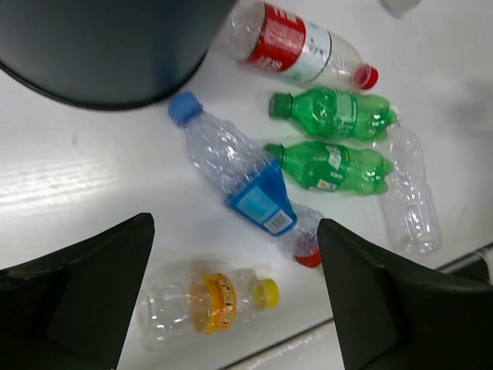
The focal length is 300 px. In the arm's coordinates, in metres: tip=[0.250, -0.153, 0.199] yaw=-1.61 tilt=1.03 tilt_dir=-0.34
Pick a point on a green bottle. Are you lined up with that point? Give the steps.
Green bottle: pixel (331, 167)
Where the gripper would land if lowered straight down: (163, 216)
Gap right in the image ≈ 0.174 m
Gap up in the image ≈ 0.056 m
Image right, in the arm's axes = (cos(yaw), sin(yaw)) = (cos(-1.61), sin(-1.61)) = (-0.039, -0.999)
Image up, in the arm's axes = (-sin(yaw), cos(yaw)) = (0.999, -0.039)
Move = gap right × image right + gap up × image up = 0.174 × (-0.039, -0.999) + 0.056 × (0.999, -0.039) = (0.049, -0.176) m
Target = tip + move = (0.250, -0.153) + (0.049, -0.176) = (0.299, -0.329) m
Length of the move = √(0.049² + (-0.176)²) = 0.183 m
Lined up (within 0.02 m)? 0.183 ≥ 0.02, so no
